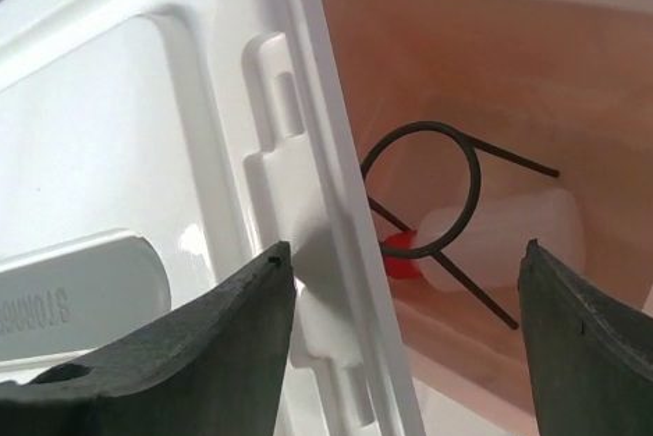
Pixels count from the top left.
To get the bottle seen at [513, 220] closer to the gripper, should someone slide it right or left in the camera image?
left

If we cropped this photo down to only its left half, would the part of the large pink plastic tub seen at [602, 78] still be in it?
no

